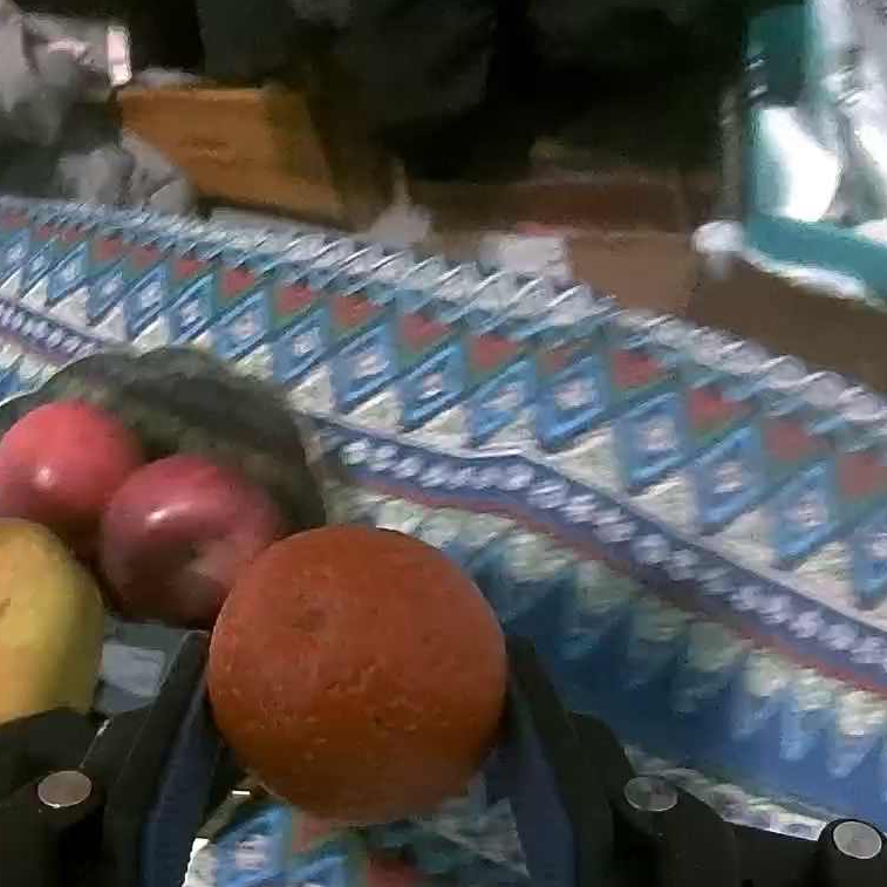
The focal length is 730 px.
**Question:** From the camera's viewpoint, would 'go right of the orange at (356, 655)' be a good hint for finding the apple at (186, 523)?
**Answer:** No.

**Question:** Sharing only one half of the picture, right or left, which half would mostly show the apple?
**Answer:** Left.

